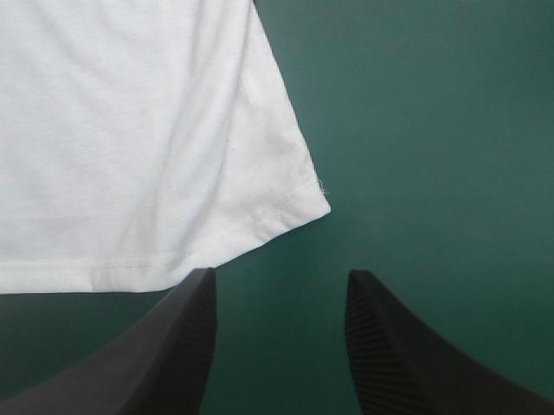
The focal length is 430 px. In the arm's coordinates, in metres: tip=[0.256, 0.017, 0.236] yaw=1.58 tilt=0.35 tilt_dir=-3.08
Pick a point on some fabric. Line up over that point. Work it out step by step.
Fabric: at (154, 156)
Where the gripper would land: (281, 235)
Gap right in the picture ≈ -0.081 m
Gap up in the picture ≈ 0.049 m
Picture right, in the arm's axes = (cos(yaw), sin(yaw)) = (cos(1.58), sin(1.58)) = (-0.009, 1.000)
Picture up, in the arm's axes = (-sin(yaw), cos(yaw)) = (-1.000, -0.009)
Move = gap right * picture right + gap up * picture up = -0.081 * (-0.009, 1.000) + 0.049 * (-1.000, -0.009) = (-0.048, -0.081) m
New position = tip + move = (0.256, 0.017) + (-0.048, -0.081) = (0.208, -0.064) m
Distance to move = sqrt((-0.048)^2 + (-0.081)^2) = 0.094 m
Lined up before the move (within 0.02 m)? 0.094 >= 0.02, so no
